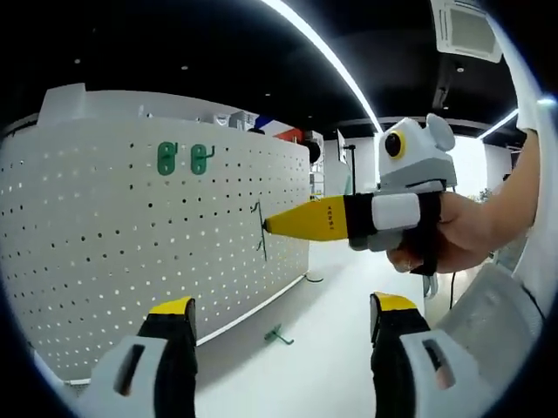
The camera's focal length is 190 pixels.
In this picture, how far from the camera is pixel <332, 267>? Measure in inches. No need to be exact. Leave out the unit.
23

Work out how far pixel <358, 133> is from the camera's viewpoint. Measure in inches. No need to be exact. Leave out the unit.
194

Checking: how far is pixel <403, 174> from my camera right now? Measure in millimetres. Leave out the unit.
136

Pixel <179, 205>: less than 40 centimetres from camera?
Yes

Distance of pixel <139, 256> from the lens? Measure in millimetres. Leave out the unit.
180

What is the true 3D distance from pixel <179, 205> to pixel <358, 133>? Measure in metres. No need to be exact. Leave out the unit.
5.87

